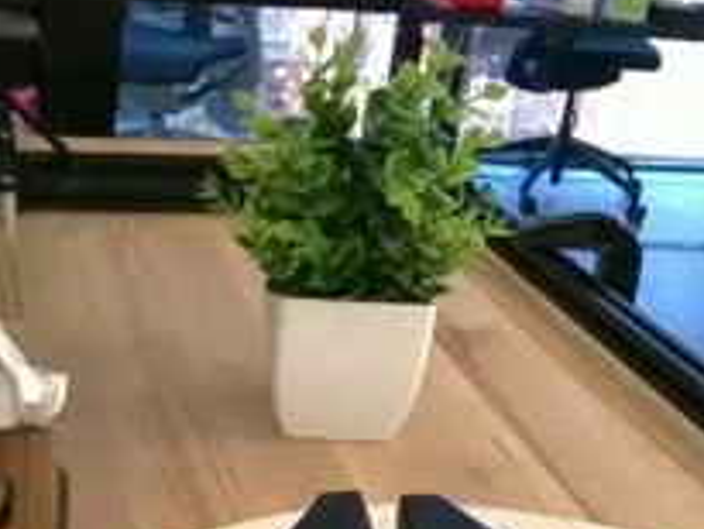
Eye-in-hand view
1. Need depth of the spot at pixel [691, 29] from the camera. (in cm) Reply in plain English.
The camera is 263.4 cm from the spot at pixel [691, 29].
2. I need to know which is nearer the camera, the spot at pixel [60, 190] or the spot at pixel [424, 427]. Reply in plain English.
The spot at pixel [424, 427] is nearer the lens.
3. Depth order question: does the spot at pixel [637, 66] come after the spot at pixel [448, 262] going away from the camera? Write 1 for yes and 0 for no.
1
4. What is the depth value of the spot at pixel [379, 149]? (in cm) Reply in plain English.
That's 42.5 cm.
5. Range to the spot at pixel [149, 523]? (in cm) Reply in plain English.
The camera is 40.4 cm from the spot at pixel [149, 523].
